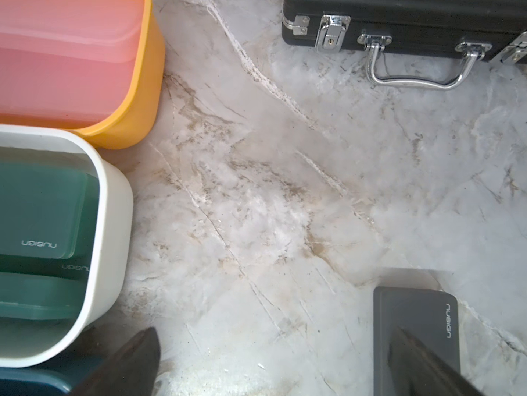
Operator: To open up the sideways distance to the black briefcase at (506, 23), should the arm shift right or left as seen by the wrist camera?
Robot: left
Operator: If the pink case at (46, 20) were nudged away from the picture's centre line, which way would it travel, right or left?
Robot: left
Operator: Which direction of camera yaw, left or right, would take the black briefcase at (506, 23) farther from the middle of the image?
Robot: left
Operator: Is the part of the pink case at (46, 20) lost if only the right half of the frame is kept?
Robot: yes
